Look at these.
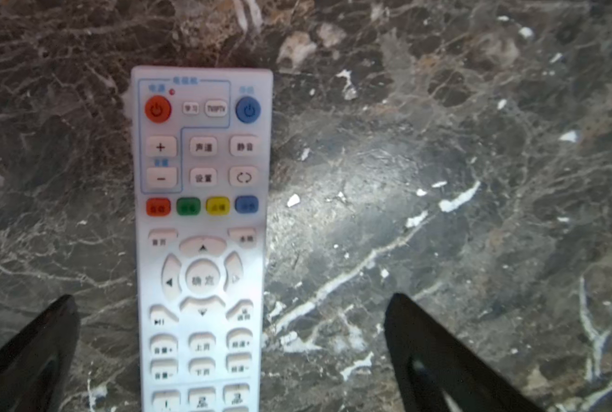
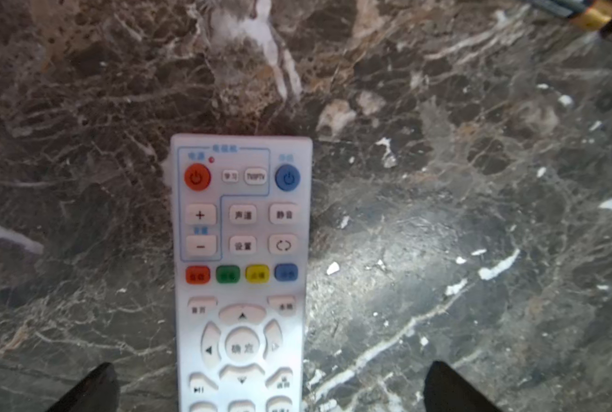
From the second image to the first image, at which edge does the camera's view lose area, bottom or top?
Top
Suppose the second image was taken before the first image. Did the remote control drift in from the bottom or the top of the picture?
The bottom
